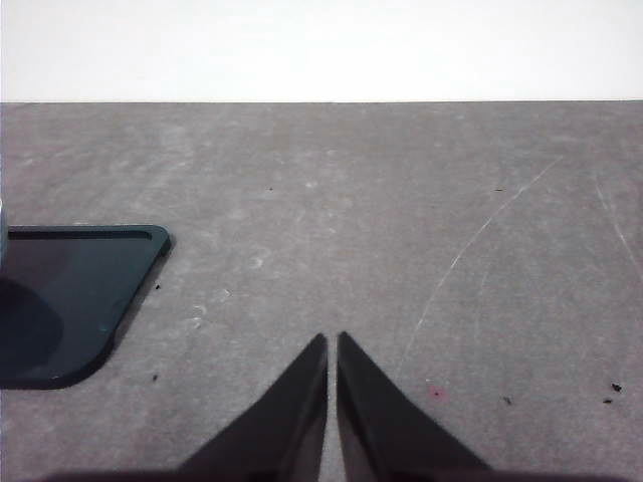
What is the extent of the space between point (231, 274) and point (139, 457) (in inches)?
5.69

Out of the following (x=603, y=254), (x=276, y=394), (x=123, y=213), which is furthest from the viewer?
(x=123, y=213)

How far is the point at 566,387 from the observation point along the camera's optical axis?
0.25 meters

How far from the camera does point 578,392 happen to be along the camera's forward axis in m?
0.25

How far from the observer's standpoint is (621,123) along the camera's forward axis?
1.967 ft

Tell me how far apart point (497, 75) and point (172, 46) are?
1.541ft

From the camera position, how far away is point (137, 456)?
0.728 feet

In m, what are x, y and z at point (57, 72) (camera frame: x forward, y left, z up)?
(0.678, 0.405, 0.249)

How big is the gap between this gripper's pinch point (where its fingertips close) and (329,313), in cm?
18.2

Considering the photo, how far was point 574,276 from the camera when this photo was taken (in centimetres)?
33.4

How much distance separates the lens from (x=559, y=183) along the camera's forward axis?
0.46m

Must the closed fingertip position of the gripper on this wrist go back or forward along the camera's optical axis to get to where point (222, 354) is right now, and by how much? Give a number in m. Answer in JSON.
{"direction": "forward", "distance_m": 0.152}

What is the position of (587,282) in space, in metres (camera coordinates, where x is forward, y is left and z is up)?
(0.328, -0.186, -0.031)

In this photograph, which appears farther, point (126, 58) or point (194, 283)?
point (126, 58)

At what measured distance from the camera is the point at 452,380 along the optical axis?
10.15 inches

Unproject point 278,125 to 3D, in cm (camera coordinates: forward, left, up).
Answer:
(60.6, 6.8, 15.4)

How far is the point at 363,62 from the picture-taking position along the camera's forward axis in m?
0.65

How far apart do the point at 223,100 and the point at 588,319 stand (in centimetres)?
57.8

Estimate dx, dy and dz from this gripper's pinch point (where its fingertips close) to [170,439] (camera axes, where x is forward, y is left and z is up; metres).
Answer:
(0.107, 0.081, -0.071)

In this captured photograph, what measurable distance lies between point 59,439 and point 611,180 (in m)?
0.51

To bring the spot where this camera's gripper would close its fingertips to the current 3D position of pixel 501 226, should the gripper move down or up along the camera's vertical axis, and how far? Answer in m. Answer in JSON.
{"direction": "up", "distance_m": 0.041}

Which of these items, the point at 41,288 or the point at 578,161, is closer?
the point at 41,288

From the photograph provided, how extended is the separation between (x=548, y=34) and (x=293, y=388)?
2.266 ft

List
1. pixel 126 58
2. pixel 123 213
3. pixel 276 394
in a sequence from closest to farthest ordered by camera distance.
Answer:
1. pixel 276 394
2. pixel 123 213
3. pixel 126 58

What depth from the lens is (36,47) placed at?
660 millimetres

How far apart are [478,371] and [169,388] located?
0.18 m
